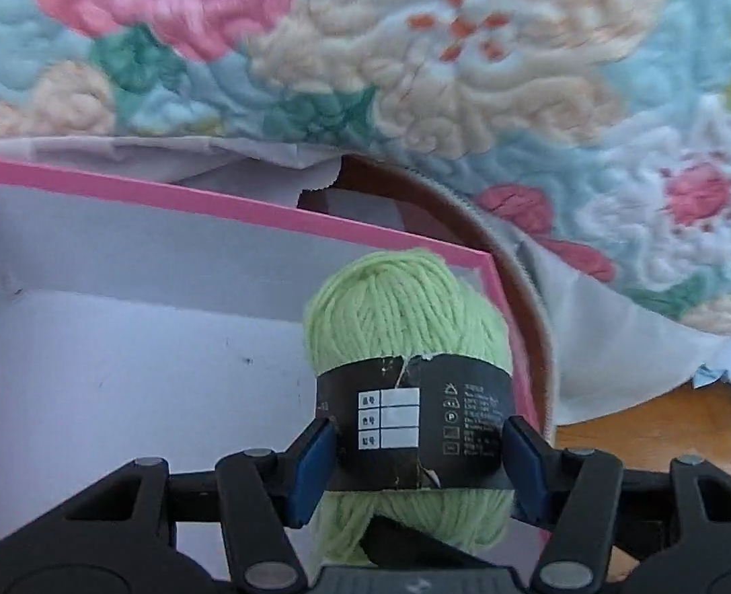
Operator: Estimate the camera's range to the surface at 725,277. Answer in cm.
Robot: I'd estimate 26.2 cm.
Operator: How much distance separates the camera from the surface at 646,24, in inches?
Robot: That's 6.2 in.
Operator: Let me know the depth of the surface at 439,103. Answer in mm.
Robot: I'd say 215 mm.
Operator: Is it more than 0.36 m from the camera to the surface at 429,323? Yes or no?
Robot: No
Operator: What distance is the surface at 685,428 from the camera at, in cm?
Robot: The depth is 52.0 cm.
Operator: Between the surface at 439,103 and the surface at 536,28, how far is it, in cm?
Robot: They're about 6.0 cm apart.
